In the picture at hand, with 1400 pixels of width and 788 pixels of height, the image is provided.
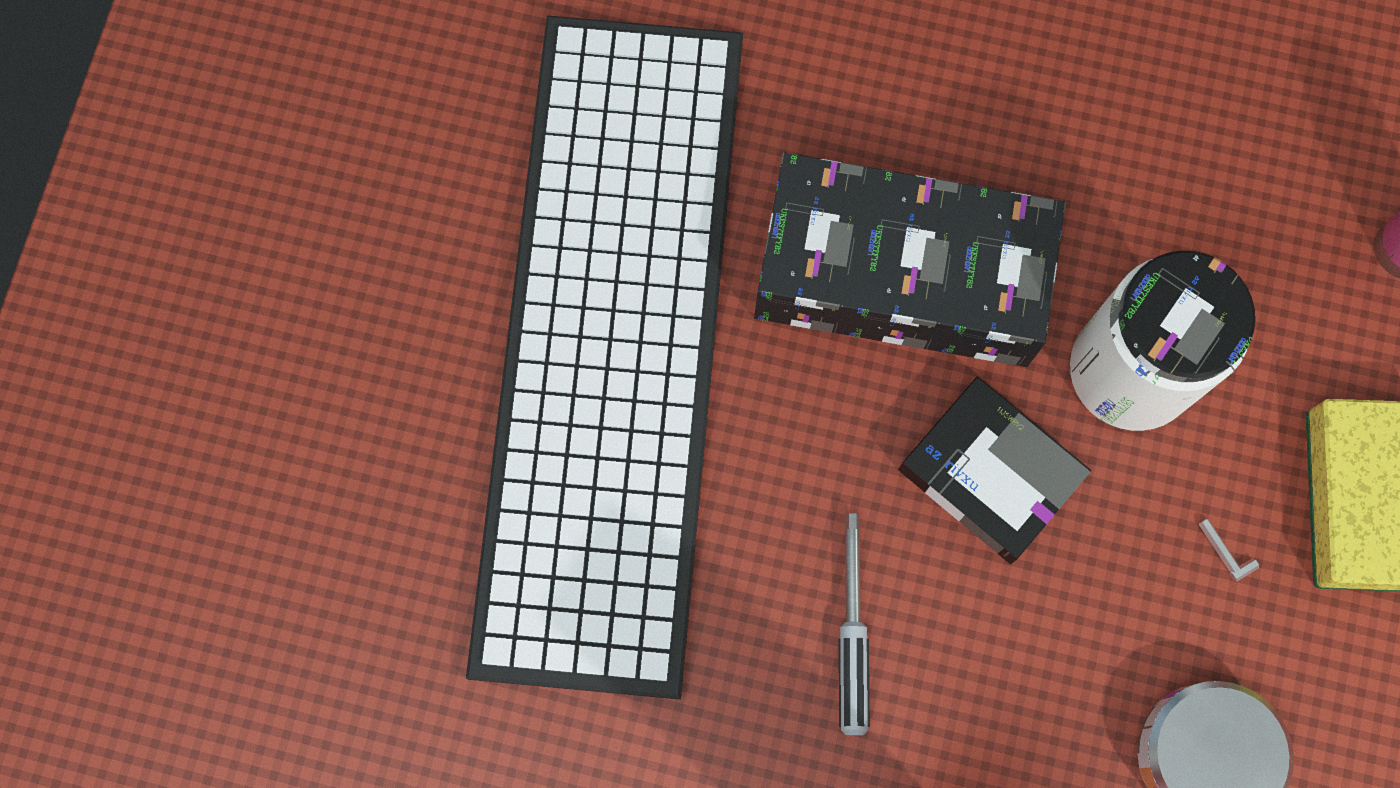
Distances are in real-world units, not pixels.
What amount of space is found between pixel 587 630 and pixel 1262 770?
0.40m

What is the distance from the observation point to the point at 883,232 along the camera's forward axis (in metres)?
1.06

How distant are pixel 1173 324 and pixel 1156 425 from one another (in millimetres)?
122

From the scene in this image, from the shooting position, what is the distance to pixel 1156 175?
113.3 cm

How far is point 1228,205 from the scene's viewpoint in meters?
1.13

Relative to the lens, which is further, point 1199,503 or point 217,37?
point 217,37

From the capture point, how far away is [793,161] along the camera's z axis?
3.508 ft

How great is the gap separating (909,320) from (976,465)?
9.9 cm

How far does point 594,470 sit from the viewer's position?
1.07 metres

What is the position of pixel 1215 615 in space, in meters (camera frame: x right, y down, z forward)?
(0.317, 0.136, 1.068)

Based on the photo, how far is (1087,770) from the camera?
1.05 meters

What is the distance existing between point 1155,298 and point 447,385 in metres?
0.44

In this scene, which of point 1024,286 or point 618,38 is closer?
point 1024,286

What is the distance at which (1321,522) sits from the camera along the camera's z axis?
1.06 meters

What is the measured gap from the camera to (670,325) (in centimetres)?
109.4

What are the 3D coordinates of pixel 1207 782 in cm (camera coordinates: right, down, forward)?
(29.5, 22.6, 101.0)
